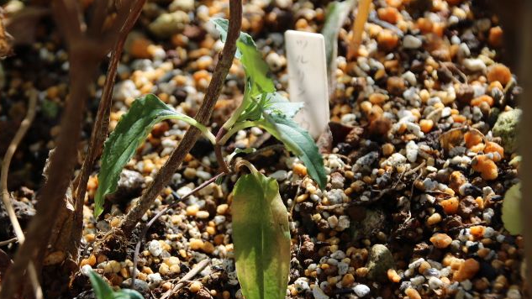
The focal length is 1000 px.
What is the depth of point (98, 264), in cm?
47.7
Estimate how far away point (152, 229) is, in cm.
49.5
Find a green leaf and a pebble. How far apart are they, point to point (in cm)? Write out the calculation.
Green leaf: at (133, 140), depth ≈ 43.6 cm
Pebble: at (379, 262), depth ≈ 45.7 cm
Gap in the image plane ≈ 12.3 cm
Depth gap = 45.7 − 43.6 = 2.1 cm
Straight-line distance = √(gap in the image plane² + depth gap²) = √(12.3² + 2.1²) = 12.5 cm
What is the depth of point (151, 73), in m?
0.582
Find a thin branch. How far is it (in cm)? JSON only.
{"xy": [8, 162], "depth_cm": 44.5}
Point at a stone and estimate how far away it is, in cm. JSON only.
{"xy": [508, 128], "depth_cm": 48.8}
